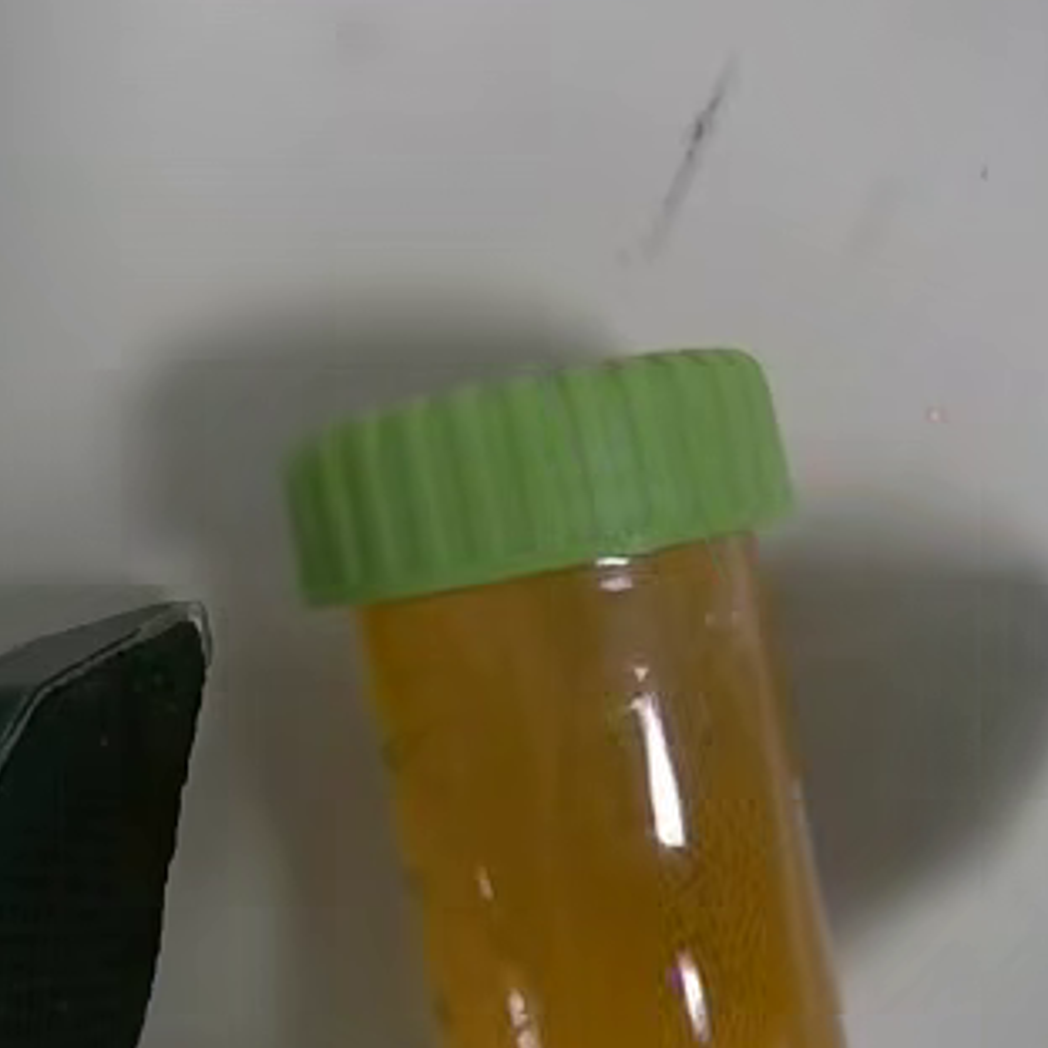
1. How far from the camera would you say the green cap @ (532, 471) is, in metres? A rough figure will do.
0.08 metres.
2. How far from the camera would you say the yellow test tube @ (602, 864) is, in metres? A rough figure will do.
0.09 metres.
